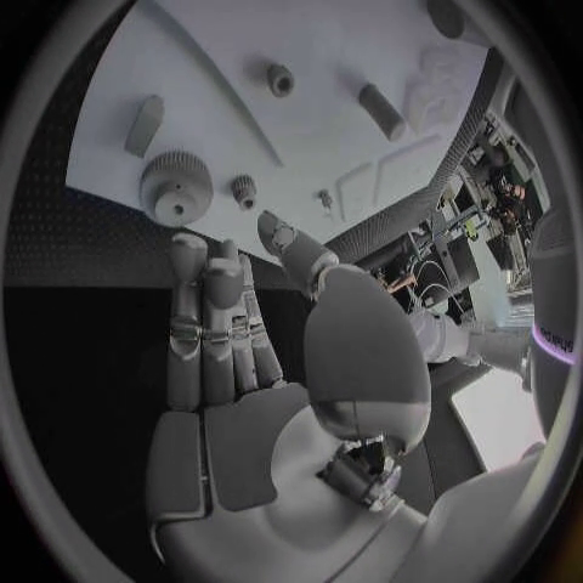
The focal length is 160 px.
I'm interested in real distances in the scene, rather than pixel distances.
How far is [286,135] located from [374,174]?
0.149 metres

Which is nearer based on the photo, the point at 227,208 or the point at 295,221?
the point at 227,208

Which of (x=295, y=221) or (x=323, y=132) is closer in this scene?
(x=323, y=132)

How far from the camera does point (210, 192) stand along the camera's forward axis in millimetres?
117

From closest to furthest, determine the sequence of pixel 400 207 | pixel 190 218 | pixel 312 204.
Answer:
pixel 190 218 → pixel 312 204 → pixel 400 207

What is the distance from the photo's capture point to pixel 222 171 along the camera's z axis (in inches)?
4.73

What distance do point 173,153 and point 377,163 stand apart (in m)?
0.220

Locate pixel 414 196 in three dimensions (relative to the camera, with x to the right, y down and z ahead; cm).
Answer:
(30.3, -18.1, 29.5)

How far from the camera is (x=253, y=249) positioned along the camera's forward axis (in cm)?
26.1

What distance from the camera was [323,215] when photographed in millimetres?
252

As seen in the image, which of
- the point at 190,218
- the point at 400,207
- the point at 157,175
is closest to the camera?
the point at 157,175

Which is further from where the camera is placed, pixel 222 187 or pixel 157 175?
pixel 222 187

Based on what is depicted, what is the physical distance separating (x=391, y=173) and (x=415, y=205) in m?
0.270

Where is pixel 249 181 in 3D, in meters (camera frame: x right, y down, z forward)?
(-0.034, -0.080, 0.135)

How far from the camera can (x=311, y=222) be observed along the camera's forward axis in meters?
0.259

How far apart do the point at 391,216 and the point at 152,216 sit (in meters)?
0.489

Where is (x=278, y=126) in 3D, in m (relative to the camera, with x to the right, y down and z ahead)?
(-0.006, -0.092, 0.093)

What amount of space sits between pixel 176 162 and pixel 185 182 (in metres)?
0.014

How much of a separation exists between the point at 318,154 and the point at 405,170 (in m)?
0.168

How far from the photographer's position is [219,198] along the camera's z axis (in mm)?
144

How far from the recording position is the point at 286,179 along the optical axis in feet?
0.514

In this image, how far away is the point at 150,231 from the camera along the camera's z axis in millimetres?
137

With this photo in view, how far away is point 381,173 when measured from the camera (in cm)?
18.5
